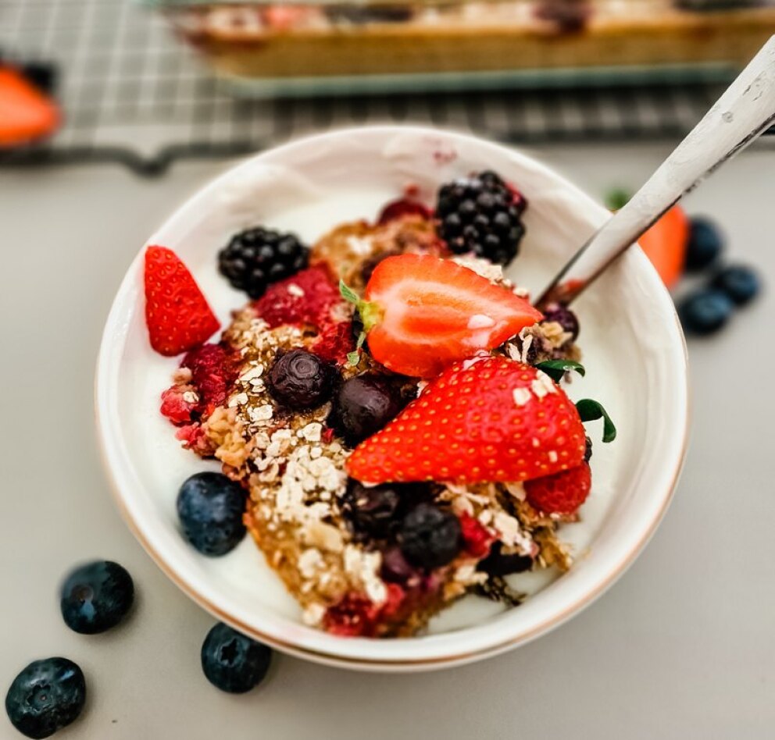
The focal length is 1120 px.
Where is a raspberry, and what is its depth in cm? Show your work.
Location: (300, 300)
Endpoints: (255, 311), (337, 289)
Apparent span = √((337 − 255)² + (311 − 289)²) = 85 px
Physical span ≈ 1.8 cm
Distance from the camera = focal length × physical span / apparent span = 1120 × 1.8 / 85 = 23.7 cm
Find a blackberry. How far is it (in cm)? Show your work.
Location: (481, 217)
Endpoints: (442, 185), (518, 249)
Apparent span = √((518 − 442)² + (249 − 185)²) = 99 px
Physical span ≈ 2.2 cm
Distance from the camera = focal length × physical span / apparent span = 1120 × 2.2 / 99 = 24.9 cm
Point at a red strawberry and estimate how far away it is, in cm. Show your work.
Location: (476, 430)
Endpoints: (349, 458), (576, 411)
Apparent span = √((576 − 349)² + (458 − 411)²) = 232 px
Physical span ≈ 4.3 cm
Distance from the camera = focal length × physical span / apparent span = 1120 × 4.3 / 232 = 20.8 cm
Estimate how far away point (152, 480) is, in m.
0.226
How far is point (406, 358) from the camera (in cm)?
22.0
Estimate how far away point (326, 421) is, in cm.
22.3
